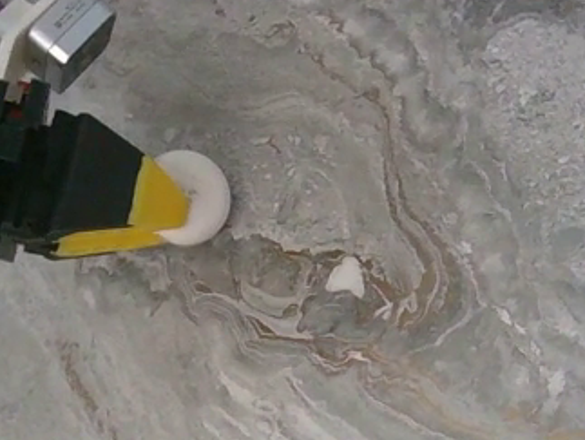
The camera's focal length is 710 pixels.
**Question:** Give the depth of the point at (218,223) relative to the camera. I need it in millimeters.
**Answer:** The depth is 370 millimeters.

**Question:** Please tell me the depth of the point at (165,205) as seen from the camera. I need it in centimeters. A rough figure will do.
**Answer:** The depth is 34 centimeters.

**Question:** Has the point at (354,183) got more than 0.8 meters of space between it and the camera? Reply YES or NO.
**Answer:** NO

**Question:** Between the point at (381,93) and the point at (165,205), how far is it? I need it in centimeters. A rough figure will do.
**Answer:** Estimated: 12 centimeters.

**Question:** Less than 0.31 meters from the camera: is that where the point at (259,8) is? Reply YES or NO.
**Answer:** NO

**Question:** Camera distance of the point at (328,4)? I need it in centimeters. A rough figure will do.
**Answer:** Close to 39 centimeters.

